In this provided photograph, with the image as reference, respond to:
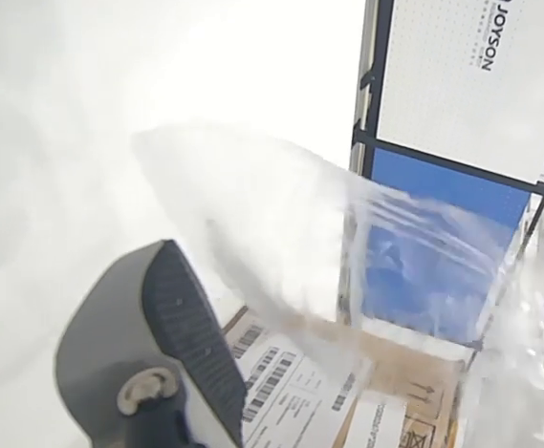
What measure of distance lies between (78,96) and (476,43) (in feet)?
7.225

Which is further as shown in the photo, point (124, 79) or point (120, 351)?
point (124, 79)

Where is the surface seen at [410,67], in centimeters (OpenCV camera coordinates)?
(66.5, -78.5, 221.3)

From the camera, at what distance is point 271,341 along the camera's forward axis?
0.317 metres

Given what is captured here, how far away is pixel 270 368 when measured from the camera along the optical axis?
0.974 ft

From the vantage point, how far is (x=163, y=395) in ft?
0.267

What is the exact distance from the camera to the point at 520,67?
6.334 feet

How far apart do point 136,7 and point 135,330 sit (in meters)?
0.134

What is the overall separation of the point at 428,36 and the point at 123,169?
221.2 centimetres

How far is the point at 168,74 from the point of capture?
0.209 m

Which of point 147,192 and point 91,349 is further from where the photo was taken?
point 147,192

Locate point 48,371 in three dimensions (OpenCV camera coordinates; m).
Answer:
(-0.083, 0.056, 0.197)

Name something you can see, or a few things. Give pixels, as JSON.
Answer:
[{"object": "labelled box", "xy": [404, 369]}]

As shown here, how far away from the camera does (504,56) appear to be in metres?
1.942

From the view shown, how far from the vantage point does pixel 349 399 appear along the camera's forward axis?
0.273m

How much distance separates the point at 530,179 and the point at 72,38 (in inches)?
97.62

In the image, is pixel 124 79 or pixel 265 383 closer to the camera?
pixel 124 79

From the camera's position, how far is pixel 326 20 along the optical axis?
1.082ft
